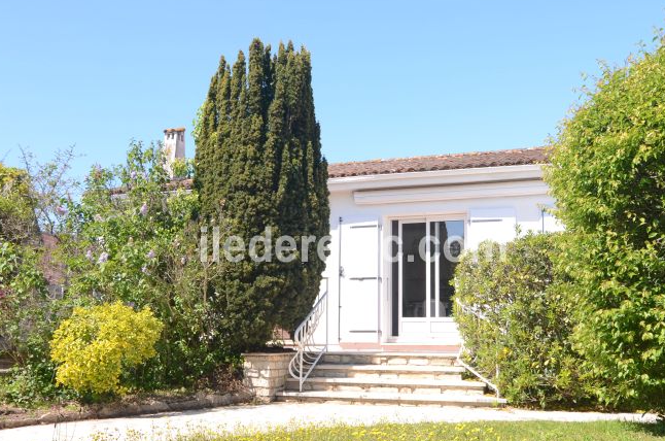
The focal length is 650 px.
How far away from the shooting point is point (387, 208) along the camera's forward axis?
14509mm

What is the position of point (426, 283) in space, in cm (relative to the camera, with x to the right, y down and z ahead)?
(210, 141, 1428)

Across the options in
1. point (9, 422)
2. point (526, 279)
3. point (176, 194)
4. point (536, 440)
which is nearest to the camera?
point (536, 440)

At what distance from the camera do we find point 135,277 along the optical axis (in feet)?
36.2

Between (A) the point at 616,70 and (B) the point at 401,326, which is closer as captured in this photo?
(A) the point at 616,70

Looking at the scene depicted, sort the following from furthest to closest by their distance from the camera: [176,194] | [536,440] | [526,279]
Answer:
[176,194]
[526,279]
[536,440]

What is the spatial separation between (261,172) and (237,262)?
5.45ft

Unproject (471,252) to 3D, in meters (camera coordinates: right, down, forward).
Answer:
(2.38, 0.56, 10.94)

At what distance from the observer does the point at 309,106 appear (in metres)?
12.5

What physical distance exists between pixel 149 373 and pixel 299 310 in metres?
2.77

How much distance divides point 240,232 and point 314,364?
2.82 m

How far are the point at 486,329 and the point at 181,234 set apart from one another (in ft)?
18.4

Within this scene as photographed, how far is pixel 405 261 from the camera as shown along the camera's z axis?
47.7 ft

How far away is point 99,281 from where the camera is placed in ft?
35.6

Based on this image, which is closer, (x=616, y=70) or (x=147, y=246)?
(x=616, y=70)

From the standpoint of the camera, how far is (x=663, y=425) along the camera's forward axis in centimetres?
718

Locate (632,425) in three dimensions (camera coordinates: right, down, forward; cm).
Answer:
(349, 238, 733)

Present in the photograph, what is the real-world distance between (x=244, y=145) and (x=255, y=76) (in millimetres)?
1368

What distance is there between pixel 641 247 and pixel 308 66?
770cm

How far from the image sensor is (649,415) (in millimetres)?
8548

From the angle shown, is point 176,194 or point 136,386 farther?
point 176,194

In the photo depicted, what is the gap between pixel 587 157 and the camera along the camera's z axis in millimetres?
6948

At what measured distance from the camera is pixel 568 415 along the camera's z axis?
888 cm
